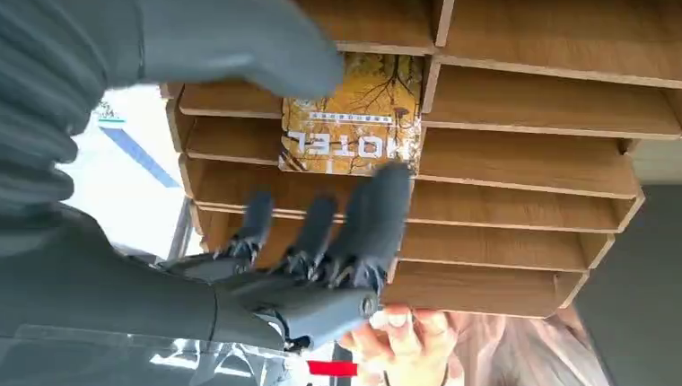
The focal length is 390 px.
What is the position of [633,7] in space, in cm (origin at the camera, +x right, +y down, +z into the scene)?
(11.6, -7.4, 15.6)

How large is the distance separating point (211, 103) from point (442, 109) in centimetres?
9.2

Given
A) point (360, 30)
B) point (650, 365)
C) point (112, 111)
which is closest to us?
point (360, 30)

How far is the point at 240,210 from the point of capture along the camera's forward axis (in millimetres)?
186

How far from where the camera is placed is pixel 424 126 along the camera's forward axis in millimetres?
154

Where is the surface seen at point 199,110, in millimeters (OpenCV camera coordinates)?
(-56, -32, 153)

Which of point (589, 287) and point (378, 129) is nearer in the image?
point (378, 129)

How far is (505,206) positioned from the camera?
0.187 meters

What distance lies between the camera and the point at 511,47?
13.9cm

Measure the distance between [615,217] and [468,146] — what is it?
0.079 m

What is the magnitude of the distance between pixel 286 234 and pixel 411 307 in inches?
3.28

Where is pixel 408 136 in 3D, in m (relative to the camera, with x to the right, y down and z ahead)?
(0.026, -0.021, 0.149)

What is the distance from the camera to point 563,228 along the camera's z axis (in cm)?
18.3

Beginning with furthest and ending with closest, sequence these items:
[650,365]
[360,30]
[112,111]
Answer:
[112,111]
[650,365]
[360,30]

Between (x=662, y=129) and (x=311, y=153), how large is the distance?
13.8 centimetres

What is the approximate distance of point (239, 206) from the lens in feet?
0.605

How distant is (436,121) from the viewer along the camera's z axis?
152 mm

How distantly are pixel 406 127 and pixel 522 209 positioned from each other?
7.9 cm

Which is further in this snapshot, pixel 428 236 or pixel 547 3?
pixel 428 236

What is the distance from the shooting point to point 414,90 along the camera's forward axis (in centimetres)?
15.2

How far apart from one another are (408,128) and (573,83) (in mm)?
75

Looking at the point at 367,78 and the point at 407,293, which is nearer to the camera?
the point at 367,78

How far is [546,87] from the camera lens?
161 millimetres
